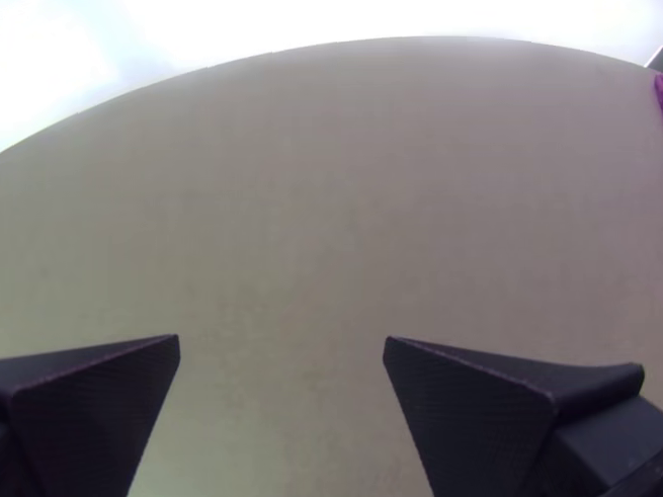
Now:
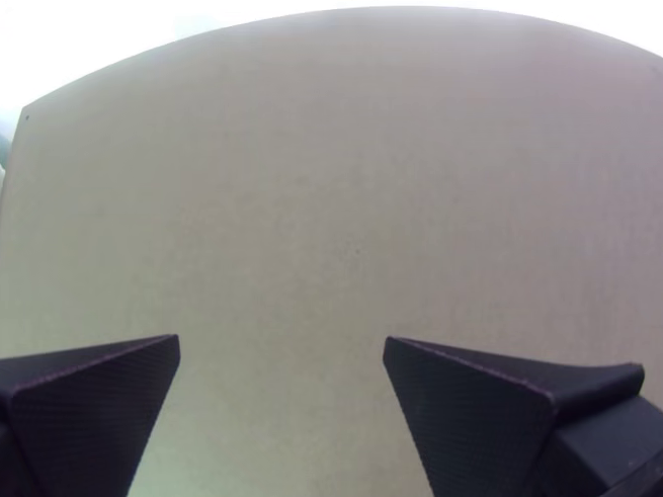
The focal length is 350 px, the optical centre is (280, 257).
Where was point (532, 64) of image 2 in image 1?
[454, 89]
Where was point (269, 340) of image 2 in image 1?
[189, 387]
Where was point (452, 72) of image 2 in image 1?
[363, 112]
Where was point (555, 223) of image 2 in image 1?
[470, 258]
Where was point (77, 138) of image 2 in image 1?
[24, 200]
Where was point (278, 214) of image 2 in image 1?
[191, 272]
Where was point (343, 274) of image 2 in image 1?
[249, 327]
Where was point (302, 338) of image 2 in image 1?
[216, 385]
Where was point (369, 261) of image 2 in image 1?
[273, 313]
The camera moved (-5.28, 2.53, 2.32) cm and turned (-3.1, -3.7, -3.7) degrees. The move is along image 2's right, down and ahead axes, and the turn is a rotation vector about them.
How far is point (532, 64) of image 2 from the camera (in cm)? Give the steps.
Match in image 1: (454, 89)
Lens distortion: too large to triangulate
Estimated depth: about 24.0 cm
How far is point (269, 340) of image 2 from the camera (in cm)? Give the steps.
Match in image 1: (189, 387)
Lens distortion: too large to triangulate
Estimated depth: about 24.0 cm
